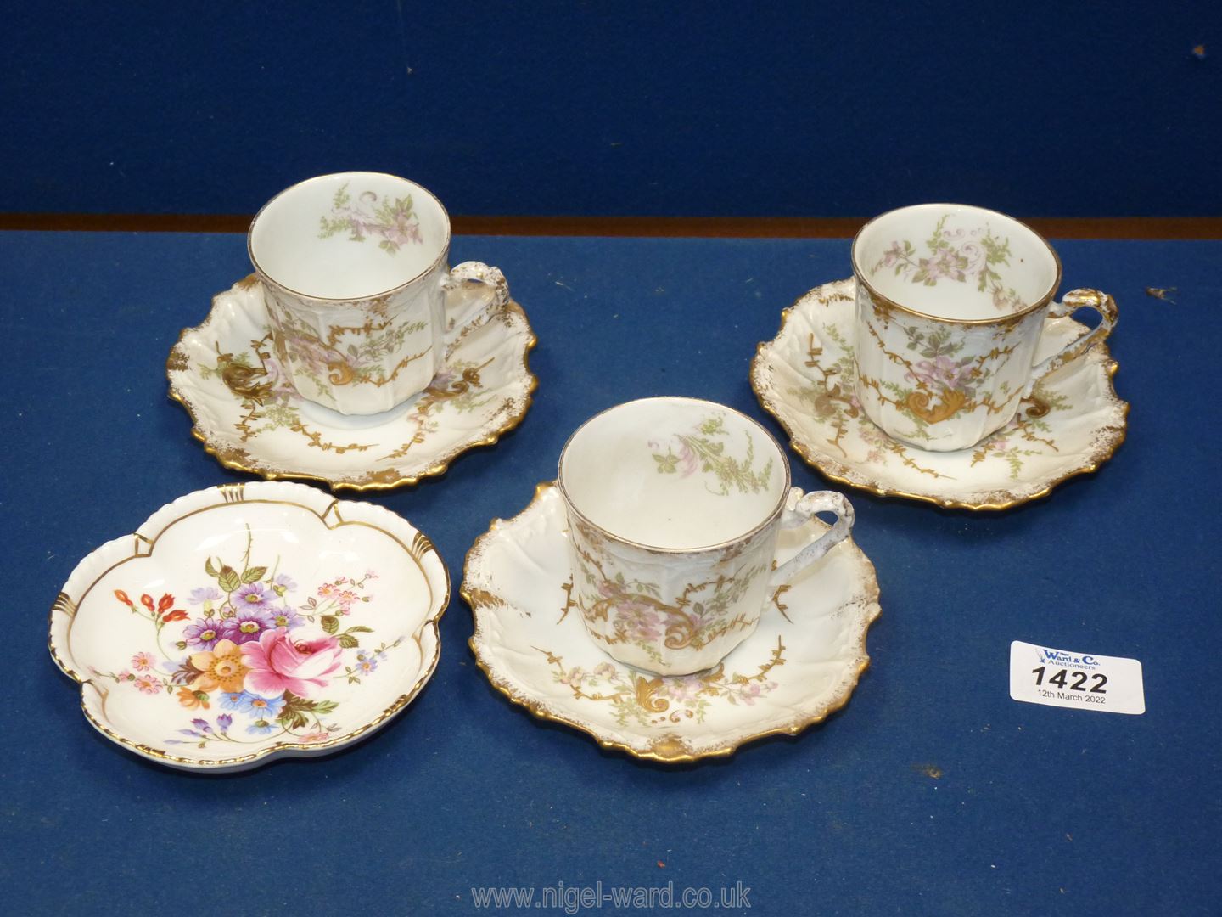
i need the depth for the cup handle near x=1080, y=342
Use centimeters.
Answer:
62.5 cm
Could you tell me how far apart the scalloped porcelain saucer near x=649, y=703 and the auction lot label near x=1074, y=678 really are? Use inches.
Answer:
4.8 in
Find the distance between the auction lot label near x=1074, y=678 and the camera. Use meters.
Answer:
0.576 m
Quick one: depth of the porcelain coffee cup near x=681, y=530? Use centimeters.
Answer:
59.0 cm
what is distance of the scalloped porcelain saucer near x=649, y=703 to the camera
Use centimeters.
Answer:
55.7 cm
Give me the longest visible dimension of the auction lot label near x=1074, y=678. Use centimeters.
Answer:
3.9 cm
